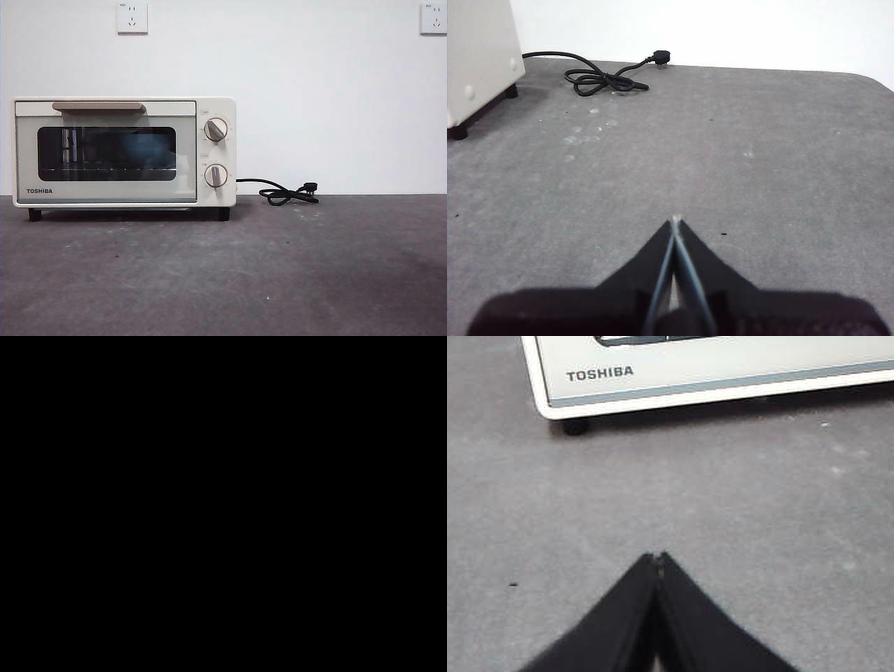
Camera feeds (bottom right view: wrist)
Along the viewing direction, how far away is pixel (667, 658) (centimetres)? 10.9 cm
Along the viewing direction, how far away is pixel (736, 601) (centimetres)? 27.0 cm
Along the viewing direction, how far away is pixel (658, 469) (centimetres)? 35.3 cm
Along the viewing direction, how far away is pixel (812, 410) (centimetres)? 39.9 cm
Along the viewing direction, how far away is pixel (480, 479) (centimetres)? 35.3 cm
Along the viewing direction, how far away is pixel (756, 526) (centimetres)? 30.9 cm
